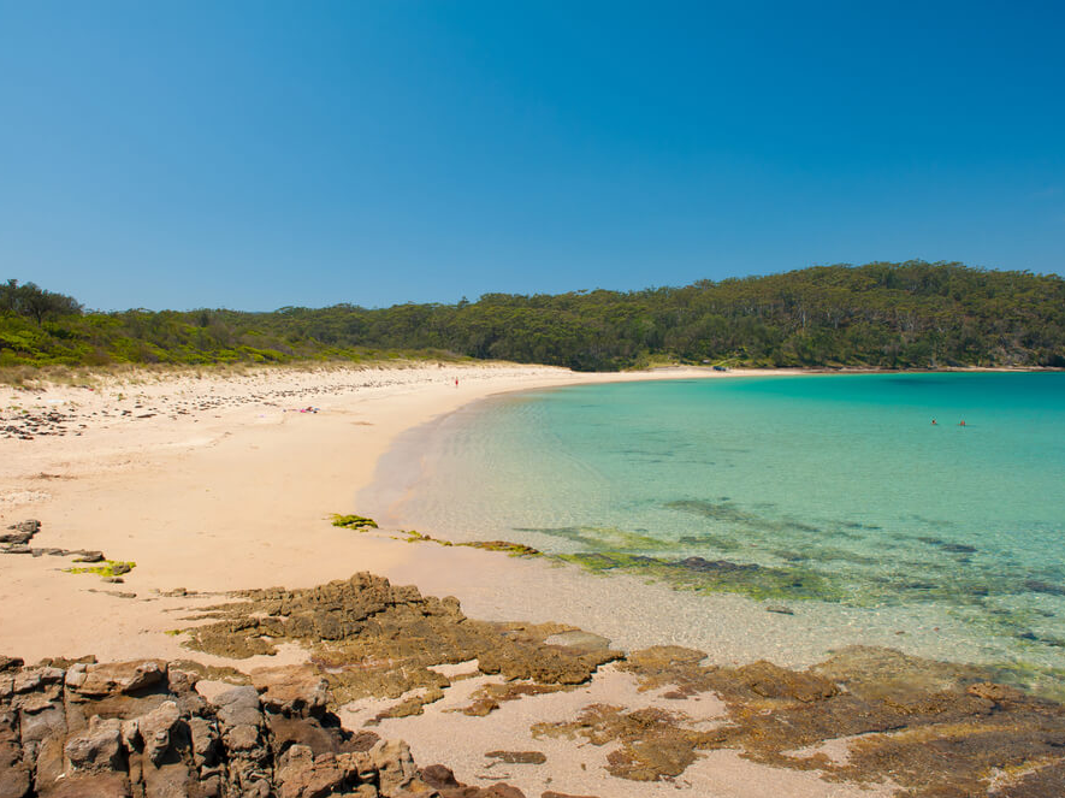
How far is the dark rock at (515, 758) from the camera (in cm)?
316.2
